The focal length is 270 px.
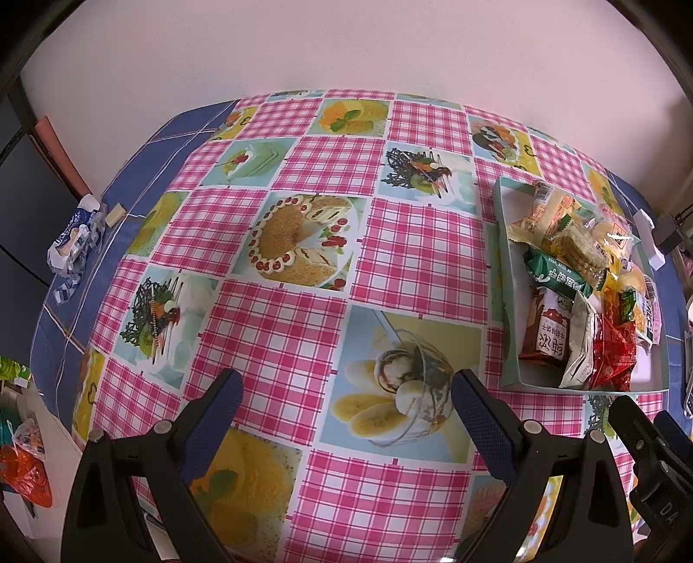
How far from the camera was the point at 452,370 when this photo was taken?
0.636 feet

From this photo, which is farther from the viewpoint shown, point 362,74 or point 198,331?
point 362,74

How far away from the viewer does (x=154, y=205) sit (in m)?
0.308

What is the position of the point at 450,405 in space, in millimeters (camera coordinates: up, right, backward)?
(-84, 81, -182)

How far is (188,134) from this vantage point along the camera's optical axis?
403 millimetres

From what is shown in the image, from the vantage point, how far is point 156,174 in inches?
13.75

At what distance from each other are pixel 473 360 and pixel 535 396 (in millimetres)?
73

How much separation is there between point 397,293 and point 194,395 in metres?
0.200

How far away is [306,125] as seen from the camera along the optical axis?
1.164ft

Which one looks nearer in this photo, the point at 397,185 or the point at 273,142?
the point at 397,185

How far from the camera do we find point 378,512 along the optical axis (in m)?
0.146

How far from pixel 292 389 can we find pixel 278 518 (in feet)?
0.357

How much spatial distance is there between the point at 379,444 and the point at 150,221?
1.274ft

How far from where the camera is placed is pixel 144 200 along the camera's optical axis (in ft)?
1.047

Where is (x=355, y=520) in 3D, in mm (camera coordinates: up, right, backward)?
(-164, 8, -144)

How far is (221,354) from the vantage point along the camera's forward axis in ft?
0.686

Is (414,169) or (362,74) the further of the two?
(362,74)

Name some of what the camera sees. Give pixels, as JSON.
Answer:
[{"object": "crumpled blue-white wrapper", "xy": [73, 238]}]
